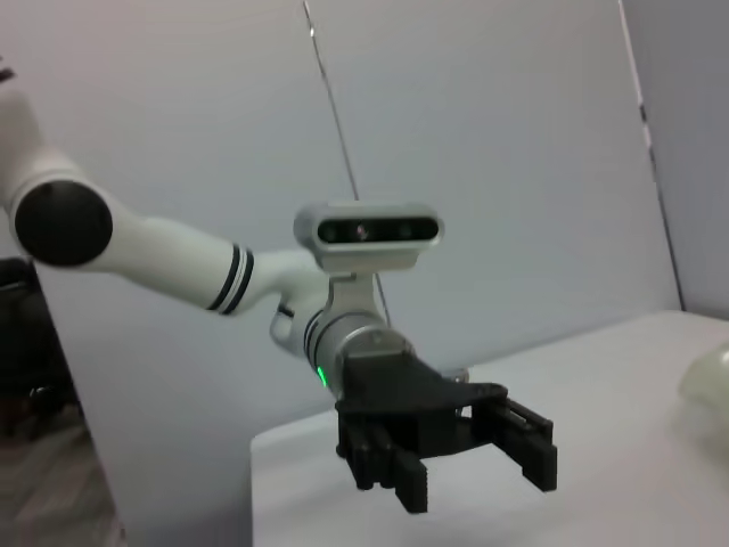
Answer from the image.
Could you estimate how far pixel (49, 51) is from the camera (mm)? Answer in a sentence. From where the picture was taken, pixel (49, 51) is about 826 millimetres away.
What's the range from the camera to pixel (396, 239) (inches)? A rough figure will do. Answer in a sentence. The camera is separated from pixel (396, 239) by 18 inches.
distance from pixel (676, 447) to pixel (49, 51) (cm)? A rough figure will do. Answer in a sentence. From pixel (676, 447) to pixel (49, 51) it is 79 centimetres.
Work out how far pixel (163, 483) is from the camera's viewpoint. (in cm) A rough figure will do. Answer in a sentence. The estimated depth of pixel (163, 483) from the camera is 89 centimetres.
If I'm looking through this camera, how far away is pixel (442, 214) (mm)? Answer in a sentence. From where the picture was taken, pixel (442, 214) is about 920 millimetres away.
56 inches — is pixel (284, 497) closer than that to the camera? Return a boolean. true
